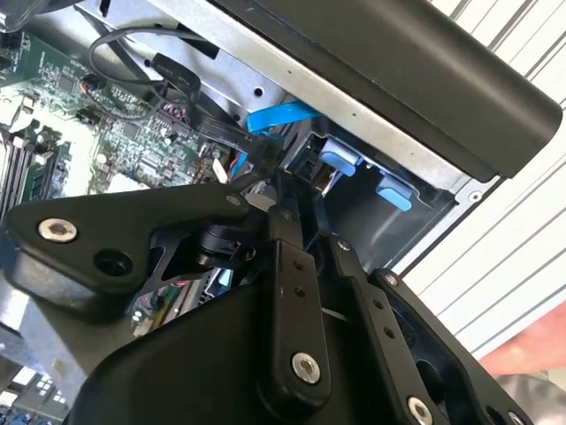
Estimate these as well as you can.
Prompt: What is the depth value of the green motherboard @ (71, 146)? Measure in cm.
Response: 31.0

